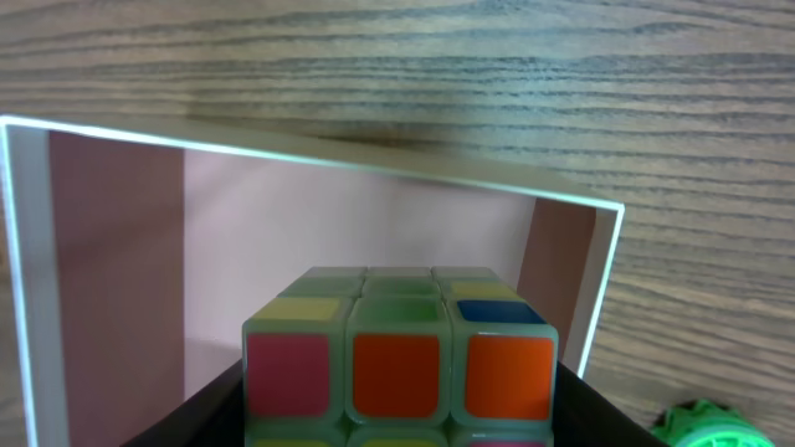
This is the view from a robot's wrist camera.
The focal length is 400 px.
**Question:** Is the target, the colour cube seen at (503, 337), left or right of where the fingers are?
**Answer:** right

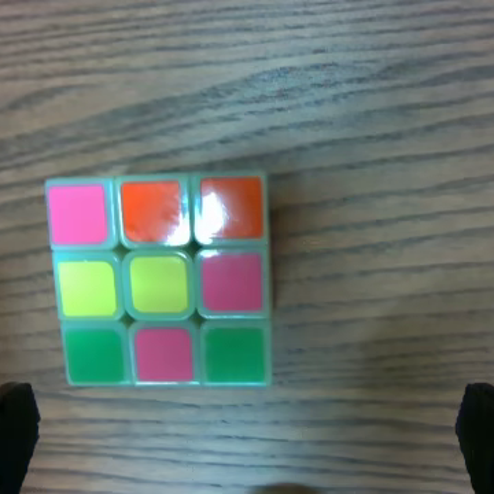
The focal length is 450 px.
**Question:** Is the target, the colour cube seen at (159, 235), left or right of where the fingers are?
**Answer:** left

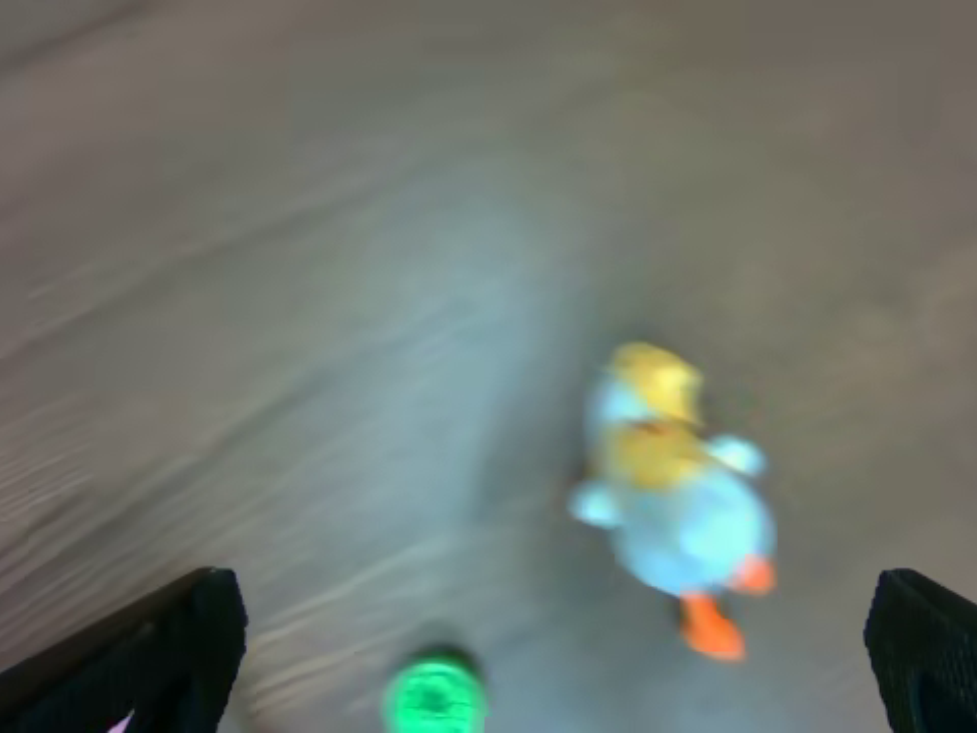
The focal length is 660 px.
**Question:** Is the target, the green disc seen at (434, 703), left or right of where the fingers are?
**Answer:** left

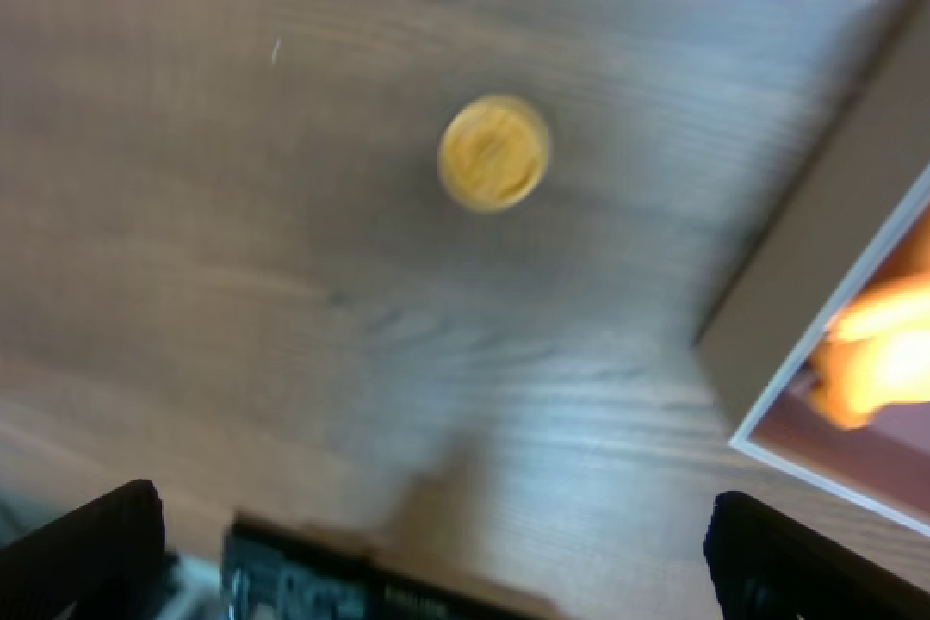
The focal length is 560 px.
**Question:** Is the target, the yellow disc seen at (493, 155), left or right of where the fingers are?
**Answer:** right

